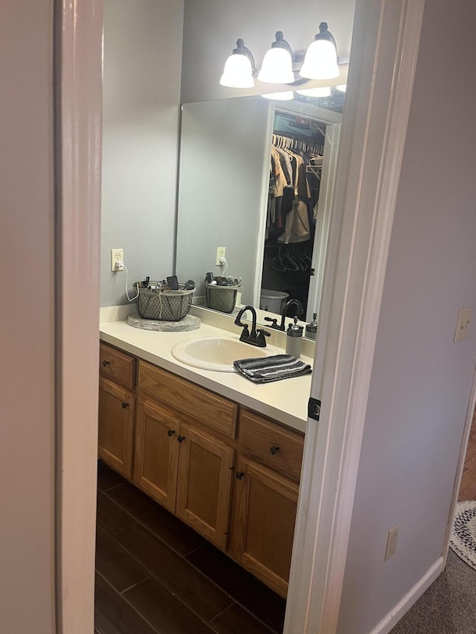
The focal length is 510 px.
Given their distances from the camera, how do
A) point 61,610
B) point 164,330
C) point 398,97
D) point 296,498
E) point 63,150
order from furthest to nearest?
point 164,330 → point 296,498 → point 398,97 → point 61,610 → point 63,150

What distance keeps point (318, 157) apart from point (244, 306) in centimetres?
84

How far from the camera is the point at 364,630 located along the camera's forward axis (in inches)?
68.0

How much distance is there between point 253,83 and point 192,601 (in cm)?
228

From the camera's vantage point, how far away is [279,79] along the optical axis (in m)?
2.28

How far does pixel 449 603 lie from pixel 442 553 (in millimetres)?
206

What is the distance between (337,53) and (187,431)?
5.57 feet

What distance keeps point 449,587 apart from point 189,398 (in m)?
1.33

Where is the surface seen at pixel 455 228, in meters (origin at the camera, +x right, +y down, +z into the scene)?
(0.66, -0.27, 1.54)

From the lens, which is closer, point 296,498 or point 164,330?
point 296,498

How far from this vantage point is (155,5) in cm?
256

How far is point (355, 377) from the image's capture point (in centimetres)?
130

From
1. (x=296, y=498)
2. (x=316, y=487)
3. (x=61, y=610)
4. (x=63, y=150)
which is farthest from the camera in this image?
(x=296, y=498)

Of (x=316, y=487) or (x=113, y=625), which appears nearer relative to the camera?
(x=316, y=487)

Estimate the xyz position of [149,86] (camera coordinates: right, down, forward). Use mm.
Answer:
(-464, -1206, 2639)

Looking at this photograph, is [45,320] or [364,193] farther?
[364,193]

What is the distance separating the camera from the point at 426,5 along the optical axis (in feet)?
3.79

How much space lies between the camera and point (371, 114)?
115 centimetres

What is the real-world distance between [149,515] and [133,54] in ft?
7.45

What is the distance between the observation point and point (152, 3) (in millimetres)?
2541

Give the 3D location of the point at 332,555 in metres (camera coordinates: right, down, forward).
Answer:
(0.26, 0.67, 1.43)

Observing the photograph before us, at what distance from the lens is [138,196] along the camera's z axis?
272 cm

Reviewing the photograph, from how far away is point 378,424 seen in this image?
1469 millimetres
